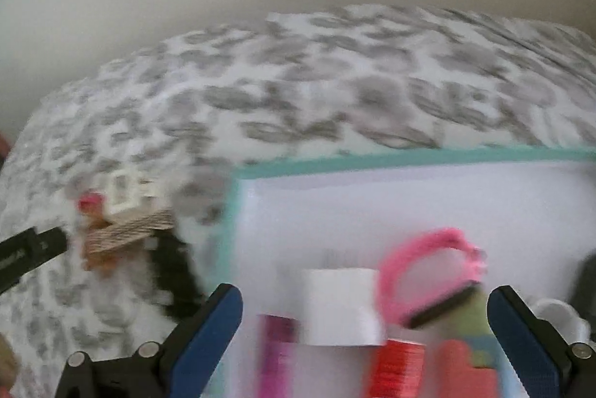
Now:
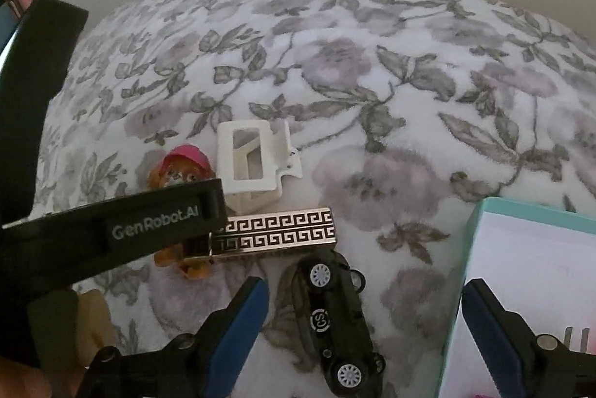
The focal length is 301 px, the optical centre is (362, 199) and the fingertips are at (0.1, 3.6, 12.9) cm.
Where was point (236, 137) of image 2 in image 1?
[116, 181]
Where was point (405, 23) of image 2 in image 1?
[231, 58]
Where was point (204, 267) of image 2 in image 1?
[110, 264]
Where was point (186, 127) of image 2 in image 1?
[96, 183]
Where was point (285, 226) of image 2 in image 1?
[133, 227]
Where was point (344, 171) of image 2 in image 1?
[179, 183]
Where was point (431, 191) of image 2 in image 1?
[229, 179]
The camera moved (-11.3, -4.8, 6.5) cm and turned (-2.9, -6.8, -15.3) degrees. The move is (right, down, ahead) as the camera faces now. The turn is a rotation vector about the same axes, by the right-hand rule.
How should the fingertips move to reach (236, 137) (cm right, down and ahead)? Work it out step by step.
Same point in image 1: (116, 181)
Lens distortion: too large to triangulate
Depth by eye: about 16.8 cm
Right of the camera: about -7.6 cm
Down from the camera: about -3.7 cm
Offset = (right, down, depth) - fingertips = (-7.6, -3.7, 16.8) - (0.1, 3.6, 12.9) = (-7.7, -7.3, 3.9) cm
Between the fingers? no
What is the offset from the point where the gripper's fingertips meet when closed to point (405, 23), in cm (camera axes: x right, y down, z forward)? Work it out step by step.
Same point in image 1: (231, 58)
Lens distortion: too large to triangulate
Depth by eye: about 25.3 cm
Right of the camera: about 4.1 cm
Down from the camera: about -17.0 cm
Offset = (right, down, depth) - fingertips = (4.1, -17.0, 25.3) - (0.1, 3.6, 12.9) = (4.0, -20.6, 12.4) cm
Between the fingers? no
